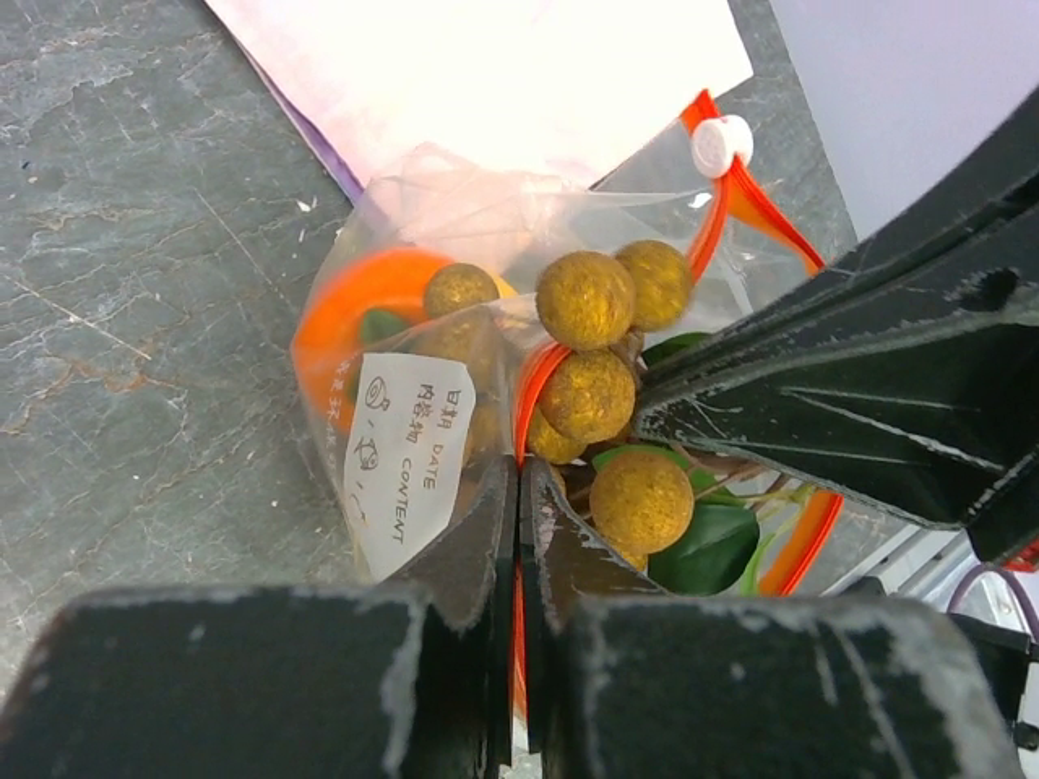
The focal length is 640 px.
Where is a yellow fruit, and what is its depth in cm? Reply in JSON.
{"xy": [586, 291], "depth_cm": 12.9}
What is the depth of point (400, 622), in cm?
3.3
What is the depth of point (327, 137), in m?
0.36
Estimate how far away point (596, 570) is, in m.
0.08
